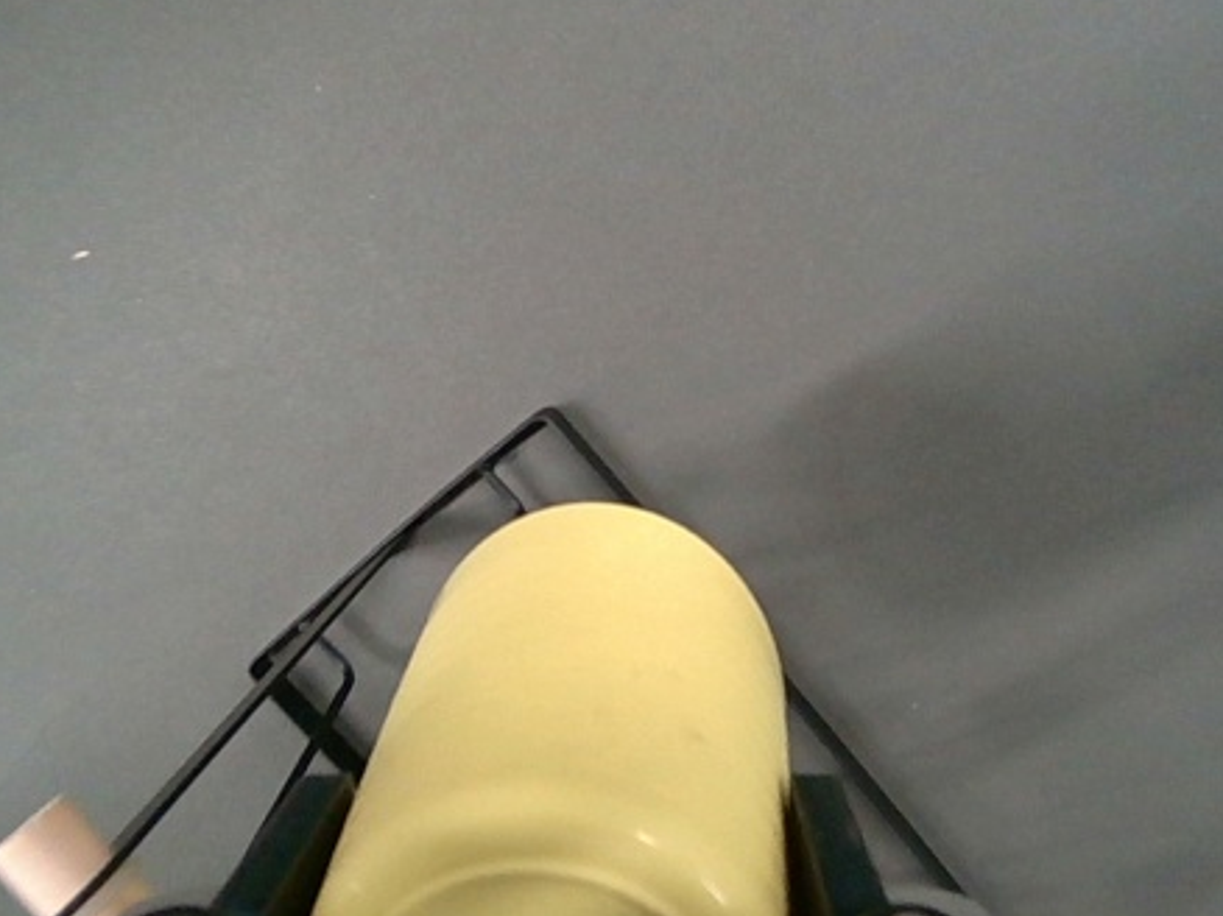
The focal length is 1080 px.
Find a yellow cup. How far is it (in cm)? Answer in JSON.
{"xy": [571, 763], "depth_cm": 12.8}
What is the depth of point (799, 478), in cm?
32.0
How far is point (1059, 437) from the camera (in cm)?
31.0
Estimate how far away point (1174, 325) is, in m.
0.30
